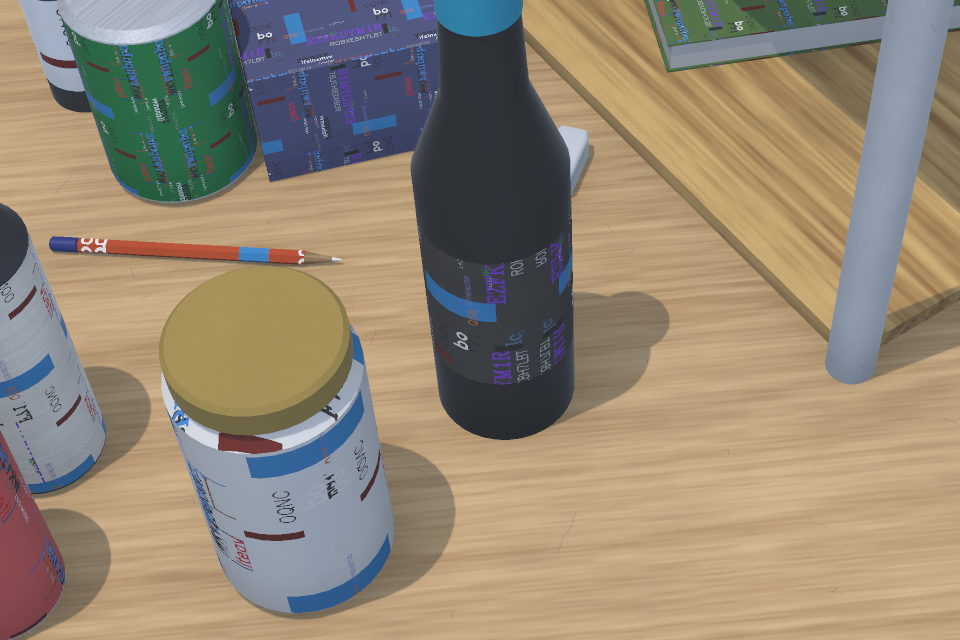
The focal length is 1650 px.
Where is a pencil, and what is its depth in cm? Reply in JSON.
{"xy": [187, 251], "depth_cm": 77.7}
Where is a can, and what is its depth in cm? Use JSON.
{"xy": [164, 93], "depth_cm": 74.6}
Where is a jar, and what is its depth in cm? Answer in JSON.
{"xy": [279, 436], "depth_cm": 56.6}
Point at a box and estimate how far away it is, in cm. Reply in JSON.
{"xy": [336, 78], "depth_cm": 77.0}
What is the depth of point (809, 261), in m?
0.748
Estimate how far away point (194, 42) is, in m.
0.734
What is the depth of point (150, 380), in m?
0.738
